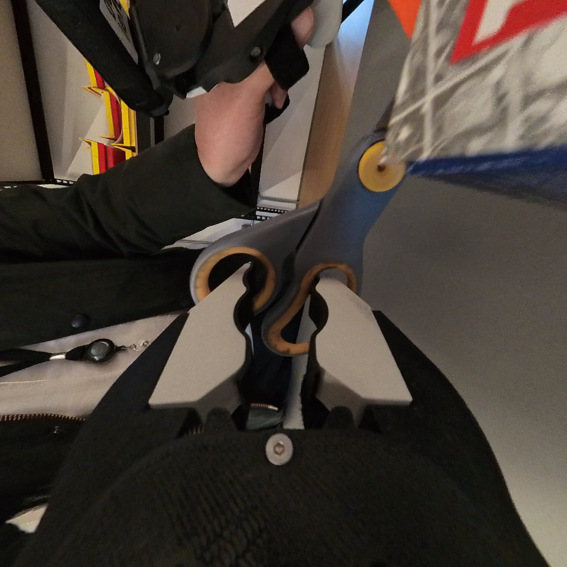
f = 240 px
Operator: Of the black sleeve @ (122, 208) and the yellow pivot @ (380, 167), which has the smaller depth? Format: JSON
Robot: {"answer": "yellow pivot"}
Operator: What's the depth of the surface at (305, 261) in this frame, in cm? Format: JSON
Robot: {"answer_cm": 10.7}
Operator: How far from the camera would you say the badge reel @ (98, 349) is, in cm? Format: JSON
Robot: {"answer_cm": 30.7}
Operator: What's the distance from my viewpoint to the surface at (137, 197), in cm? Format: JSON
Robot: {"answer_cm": 27.2}
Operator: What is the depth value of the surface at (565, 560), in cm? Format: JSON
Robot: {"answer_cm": 12.7}
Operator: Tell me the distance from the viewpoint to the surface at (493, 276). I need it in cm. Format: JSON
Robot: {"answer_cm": 16.1}
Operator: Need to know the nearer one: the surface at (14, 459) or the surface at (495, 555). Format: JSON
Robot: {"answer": "surface at (495, 555)"}
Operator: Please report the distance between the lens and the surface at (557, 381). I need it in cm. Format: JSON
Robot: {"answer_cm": 13.2}
